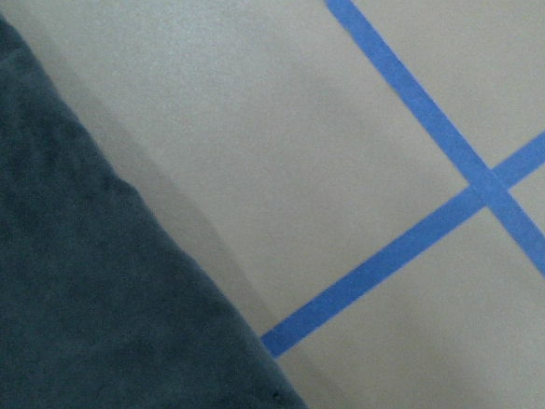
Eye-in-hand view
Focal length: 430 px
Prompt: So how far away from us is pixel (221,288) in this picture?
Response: approximately 6.8 inches

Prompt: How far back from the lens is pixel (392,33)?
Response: approximately 7.2 inches

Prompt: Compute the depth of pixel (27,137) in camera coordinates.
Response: approximately 7.0 inches

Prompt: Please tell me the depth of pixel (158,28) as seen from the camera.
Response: approximately 7.5 inches

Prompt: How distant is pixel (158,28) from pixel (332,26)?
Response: approximately 3.0 inches

